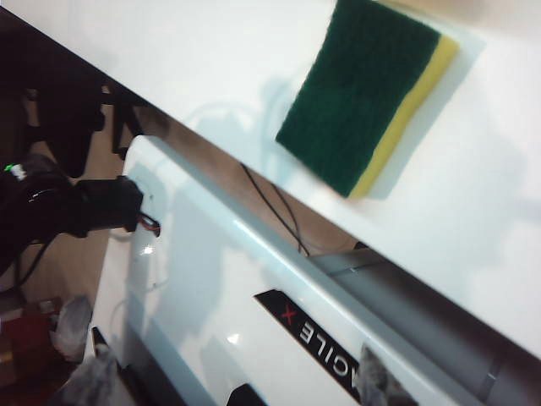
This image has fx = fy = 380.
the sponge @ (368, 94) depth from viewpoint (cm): 22
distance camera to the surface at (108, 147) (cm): 225
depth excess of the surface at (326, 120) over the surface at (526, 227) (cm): 5
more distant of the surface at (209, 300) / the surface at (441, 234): surface at (209, 300)
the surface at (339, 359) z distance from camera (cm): 29
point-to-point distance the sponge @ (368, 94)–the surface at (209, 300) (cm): 27
